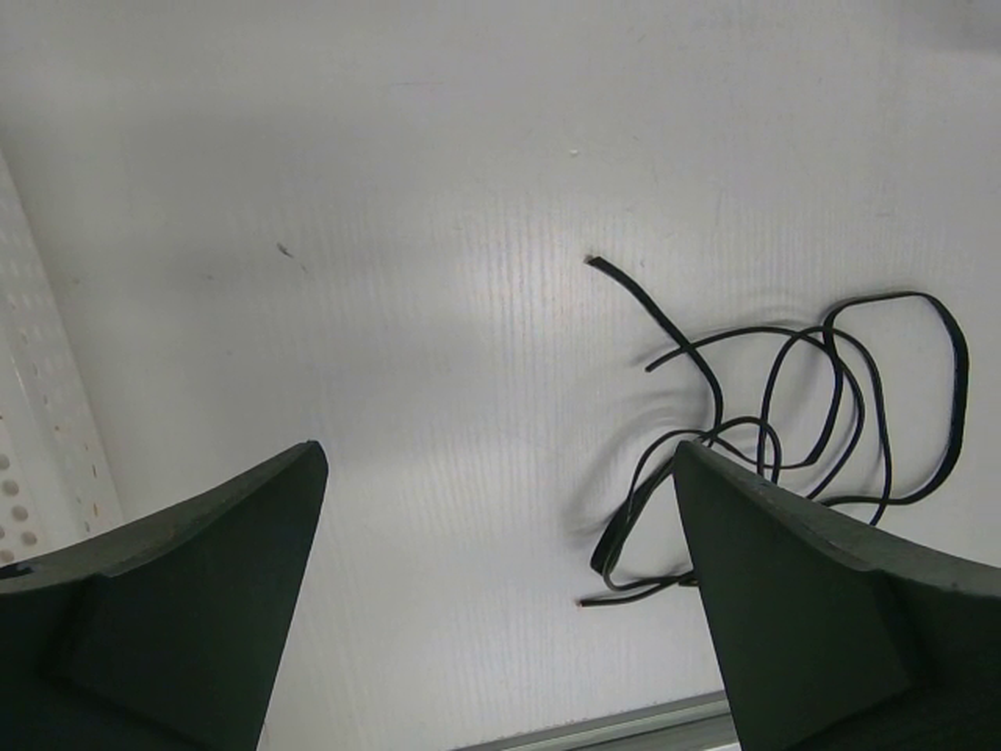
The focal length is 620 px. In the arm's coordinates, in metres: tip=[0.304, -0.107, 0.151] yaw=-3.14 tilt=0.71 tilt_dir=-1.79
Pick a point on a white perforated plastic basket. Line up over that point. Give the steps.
White perforated plastic basket: at (57, 488)
Spot straight below the gripper: (445, 365)
Offset right in the picture ~ -0.125 m
Offset up in the picture ~ -0.021 m
Picture right, in the arm's axes = (cos(yaw), sin(yaw)) = (cos(-3.14), sin(-3.14)) = (-1.000, -0.002)
Picture up, in the arm's axes = (-sin(yaw), cos(yaw)) = (0.002, -1.000)
Move = offset right * picture right + offset up * picture up = -0.125 * (-1.000, -0.002) + (-0.021) * (0.002, -1.000) = (0.125, 0.021) m
Goal = tip + move = (0.304, -0.107) + (0.125, 0.021) = (0.429, -0.086) m
Distance to move = sqrt(0.125**2 + 0.021**2) = 0.127 m
Lined up already (within 0.02 m)? 0.127 >= 0.02, so no
